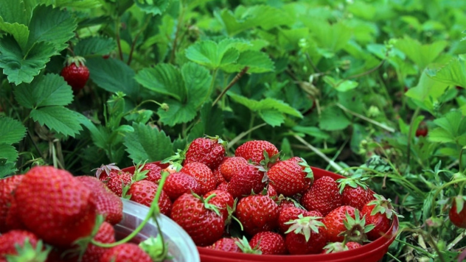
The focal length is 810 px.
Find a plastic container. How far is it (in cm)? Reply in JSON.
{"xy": [150, 229], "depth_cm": 50.0}
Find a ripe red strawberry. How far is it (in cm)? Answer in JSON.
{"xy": [55, 205], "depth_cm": 44.6}
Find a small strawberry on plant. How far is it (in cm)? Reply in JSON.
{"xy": [75, 73], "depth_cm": 69.2}
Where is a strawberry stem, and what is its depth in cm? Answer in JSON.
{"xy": [147, 217], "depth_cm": 45.7}
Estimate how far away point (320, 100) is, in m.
0.937
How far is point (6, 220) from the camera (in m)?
0.476
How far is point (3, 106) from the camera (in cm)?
72.2
